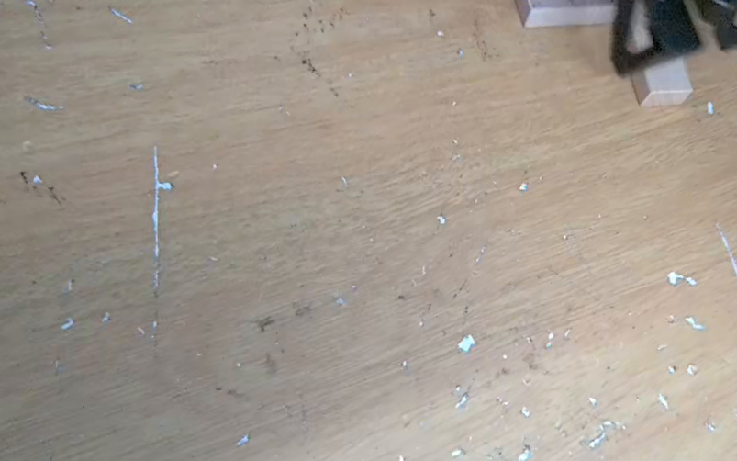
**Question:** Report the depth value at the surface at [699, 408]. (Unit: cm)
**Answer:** about 27.2cm

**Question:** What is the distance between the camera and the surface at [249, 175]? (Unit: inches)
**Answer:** about 11.7in

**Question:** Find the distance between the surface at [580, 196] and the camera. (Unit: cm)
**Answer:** about 30.7cm

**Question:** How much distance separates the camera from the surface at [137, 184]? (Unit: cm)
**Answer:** about 29.1cm

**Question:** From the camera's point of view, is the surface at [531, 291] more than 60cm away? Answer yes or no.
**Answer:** no

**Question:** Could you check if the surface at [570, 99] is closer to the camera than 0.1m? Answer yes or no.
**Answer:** no

